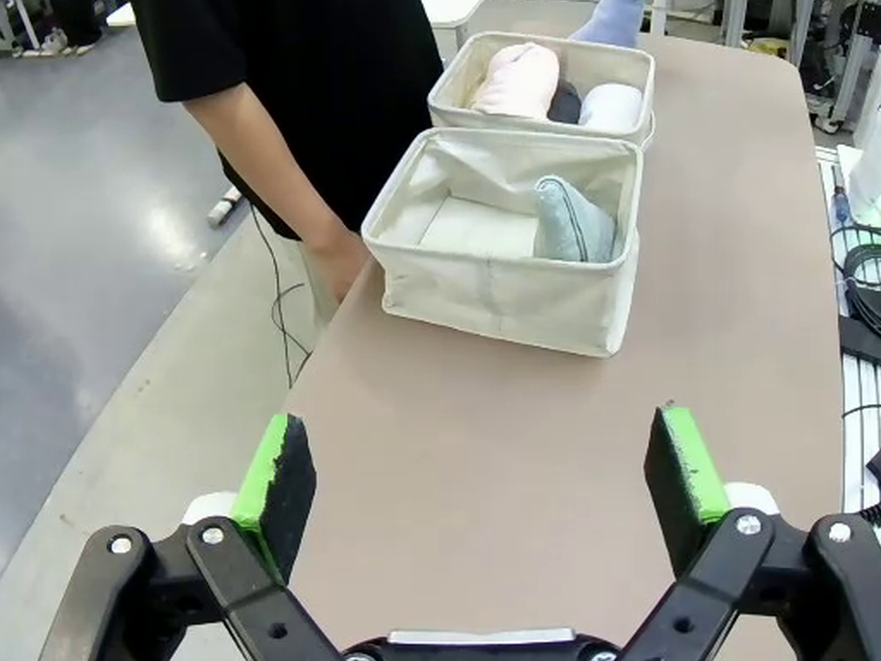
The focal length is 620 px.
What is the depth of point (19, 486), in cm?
147.3
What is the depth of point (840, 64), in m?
2.27
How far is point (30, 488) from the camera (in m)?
1.47
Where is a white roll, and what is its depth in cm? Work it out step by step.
Location: (611, 107)
Edge pixels: (582, 103), (640, 112)
Apparent size = √((640 − 582)² + (112 − 103)²) = 59 px
Actual size ≈ 8.5 cm
Depth = focal length × actual size ÷ apparent size = 620 × 8.5 ÷ 59 = 89.3 cm
